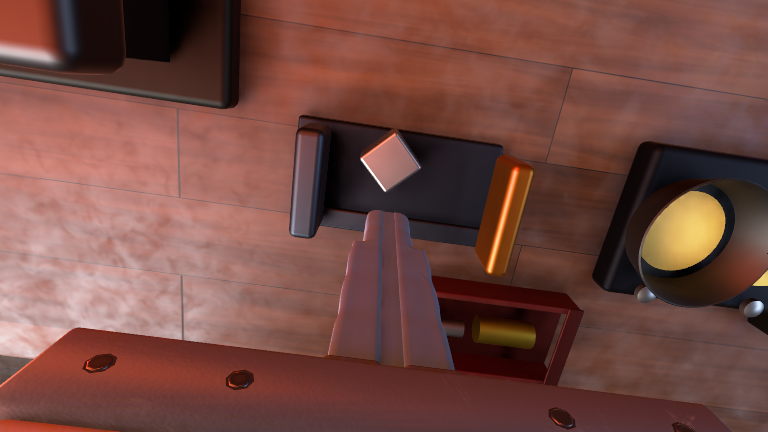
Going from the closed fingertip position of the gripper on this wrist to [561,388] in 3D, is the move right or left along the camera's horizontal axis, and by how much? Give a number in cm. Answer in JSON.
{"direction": "right", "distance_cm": 3.5}

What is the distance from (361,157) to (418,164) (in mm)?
62

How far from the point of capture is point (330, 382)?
0.070m

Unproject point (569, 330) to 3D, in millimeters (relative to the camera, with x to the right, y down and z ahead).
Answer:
(237, 146, 490)

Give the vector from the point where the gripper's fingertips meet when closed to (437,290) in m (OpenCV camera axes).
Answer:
(0.066, 0.084, 0.271)

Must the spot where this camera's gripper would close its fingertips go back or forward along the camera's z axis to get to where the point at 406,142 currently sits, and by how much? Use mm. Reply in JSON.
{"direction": "forward", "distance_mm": 230}

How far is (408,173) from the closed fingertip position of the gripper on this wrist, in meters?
0.215

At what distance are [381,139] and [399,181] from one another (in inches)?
1.95

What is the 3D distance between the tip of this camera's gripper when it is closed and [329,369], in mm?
137

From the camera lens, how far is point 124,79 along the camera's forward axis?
1.313ft

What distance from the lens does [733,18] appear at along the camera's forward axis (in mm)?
417

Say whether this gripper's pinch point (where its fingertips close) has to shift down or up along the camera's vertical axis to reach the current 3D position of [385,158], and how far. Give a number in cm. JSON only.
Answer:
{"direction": "up", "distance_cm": 7.0}

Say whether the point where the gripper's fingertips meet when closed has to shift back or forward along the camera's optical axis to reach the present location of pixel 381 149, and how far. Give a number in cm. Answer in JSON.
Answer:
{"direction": "forward", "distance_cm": 19.8}

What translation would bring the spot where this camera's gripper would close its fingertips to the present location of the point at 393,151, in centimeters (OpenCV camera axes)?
(0.9, -7.7, 19.8)

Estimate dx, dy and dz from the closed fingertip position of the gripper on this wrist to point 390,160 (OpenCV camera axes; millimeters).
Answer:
(6, -68, 202)

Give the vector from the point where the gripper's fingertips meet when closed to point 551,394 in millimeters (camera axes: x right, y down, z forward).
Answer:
(32, 26, -133)

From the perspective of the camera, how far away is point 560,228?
0.497 m

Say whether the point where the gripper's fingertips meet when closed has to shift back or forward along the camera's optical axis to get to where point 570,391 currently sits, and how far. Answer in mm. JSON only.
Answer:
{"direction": "back", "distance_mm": 131}

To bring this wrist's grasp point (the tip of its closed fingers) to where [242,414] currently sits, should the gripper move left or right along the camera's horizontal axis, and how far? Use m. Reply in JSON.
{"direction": "left", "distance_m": 0.023}

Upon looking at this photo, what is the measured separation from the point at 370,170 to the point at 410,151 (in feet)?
0.155
